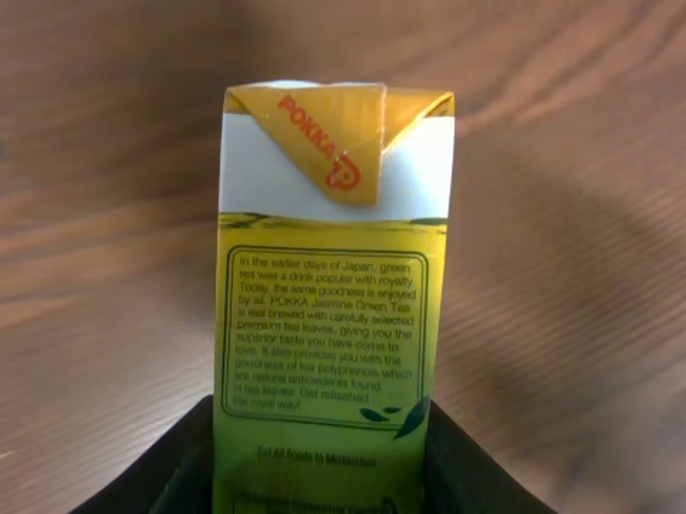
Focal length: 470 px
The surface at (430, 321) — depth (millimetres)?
69
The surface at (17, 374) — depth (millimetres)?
198
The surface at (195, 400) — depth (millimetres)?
216
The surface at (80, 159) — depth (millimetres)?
207
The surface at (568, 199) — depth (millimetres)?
267
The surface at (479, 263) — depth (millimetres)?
253
